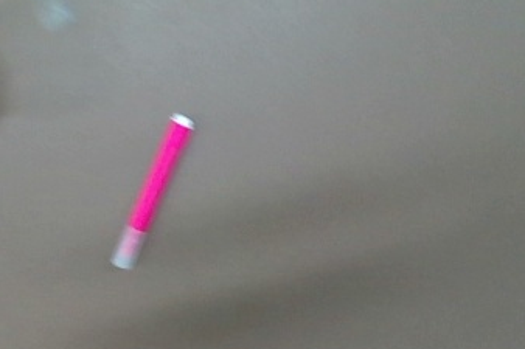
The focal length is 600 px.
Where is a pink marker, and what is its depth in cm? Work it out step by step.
Pixel: (154, 191)
Edges: (121, 267), (185, 116)
Span in pixels = sqrt((185 - 121)**2 + (267 - 116)**2) = 164 px
Physical span ~ 13.4 cm
Distance = focal length * physical span / span in pixels = 600 * 13.4 / 164 = 49.0 cm
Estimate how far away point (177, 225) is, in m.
0.48
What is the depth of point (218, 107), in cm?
45.9
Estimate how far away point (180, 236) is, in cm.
48.9
